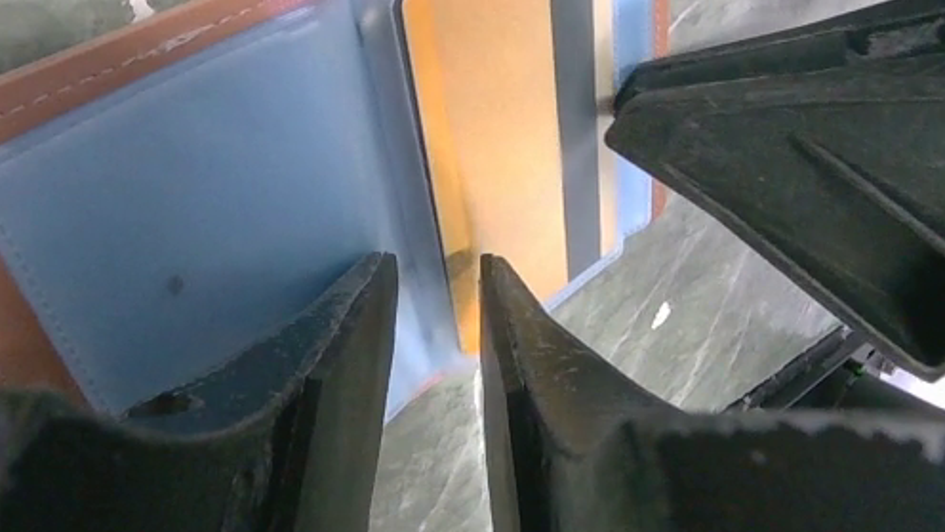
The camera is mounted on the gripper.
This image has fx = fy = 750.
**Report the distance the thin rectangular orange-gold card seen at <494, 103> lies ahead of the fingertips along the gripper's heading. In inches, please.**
~1.0 in.

